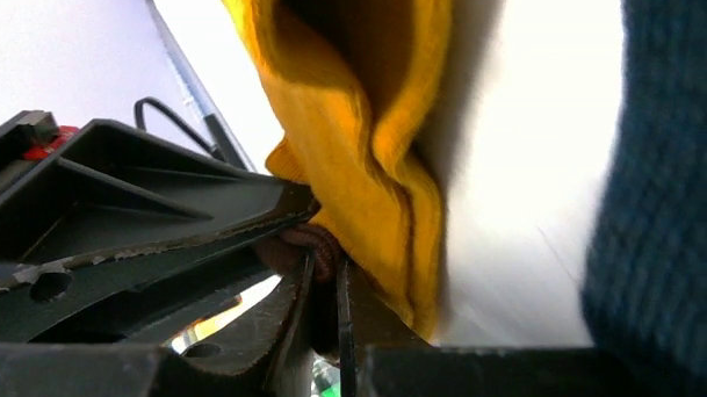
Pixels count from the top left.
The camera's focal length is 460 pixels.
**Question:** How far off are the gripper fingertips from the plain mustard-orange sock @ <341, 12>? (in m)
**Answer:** Close to 0.085 m.

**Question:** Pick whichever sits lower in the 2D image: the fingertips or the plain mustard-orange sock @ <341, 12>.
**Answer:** The fingertips are lower in the 2D image.

